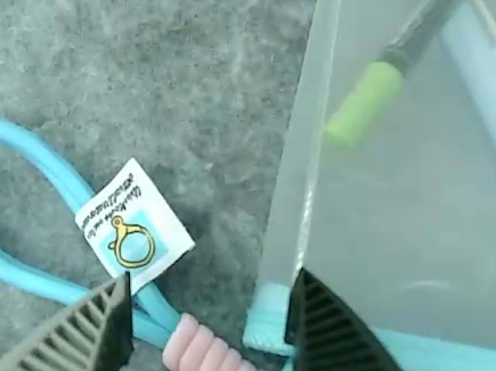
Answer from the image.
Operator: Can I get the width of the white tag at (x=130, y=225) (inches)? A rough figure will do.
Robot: approximately 1 inch
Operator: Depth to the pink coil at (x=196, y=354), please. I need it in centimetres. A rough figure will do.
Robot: approximately 14 centimetres
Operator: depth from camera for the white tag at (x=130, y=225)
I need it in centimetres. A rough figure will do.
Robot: approximately 15 centimetres
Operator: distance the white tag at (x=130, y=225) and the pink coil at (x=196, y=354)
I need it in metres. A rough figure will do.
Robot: approximately 0.04 metres
